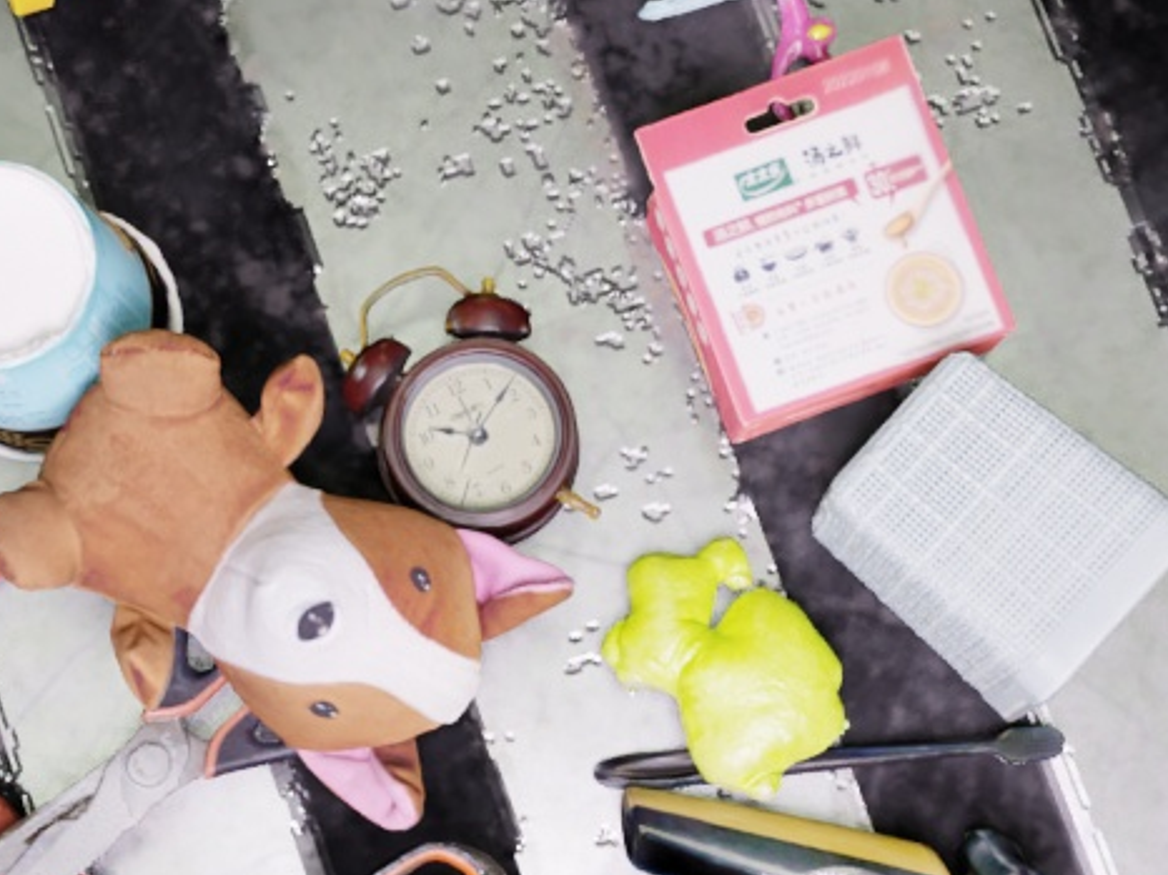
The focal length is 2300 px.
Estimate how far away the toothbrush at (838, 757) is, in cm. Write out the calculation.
Edge pixels: (593, 772), (1064, 740)
True size parallel to the image plane ≈ 18.6 cm
Apparent size = sqrt((1064 - 593)^2 + (772 - 740)^2) = 472 px
Depth = focal length * true size / apparent size = 2300 * 18.6 / 472 = 90.6 cm
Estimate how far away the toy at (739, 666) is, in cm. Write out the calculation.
Edge pixels: (636, 557), (812, 758)
True size parallel to the image plane ≈ 10.4 cm
Apparent size = sqrt((812 - 636)^2 + (758 - 557)^2) = 267 px
Depth = focal length * true size / apparent size = 2300 * 10.4 / 267 = 89.6 cm
